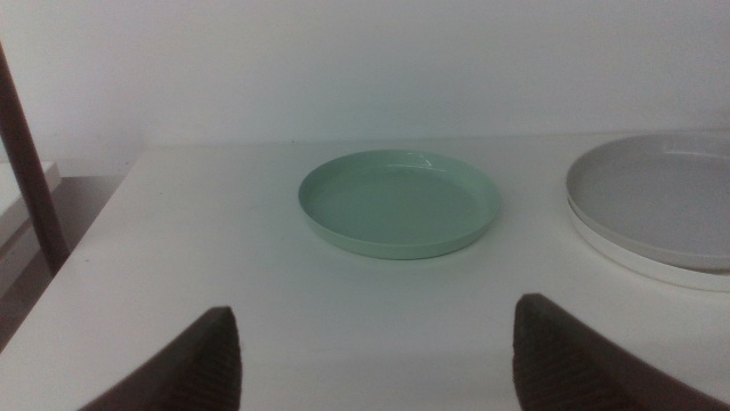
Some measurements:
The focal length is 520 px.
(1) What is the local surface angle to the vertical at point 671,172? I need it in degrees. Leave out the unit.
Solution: 90
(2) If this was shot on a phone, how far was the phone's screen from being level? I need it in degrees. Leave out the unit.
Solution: 61
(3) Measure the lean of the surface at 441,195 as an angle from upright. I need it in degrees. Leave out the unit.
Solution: 89
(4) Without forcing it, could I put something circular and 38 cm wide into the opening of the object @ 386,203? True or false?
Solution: false
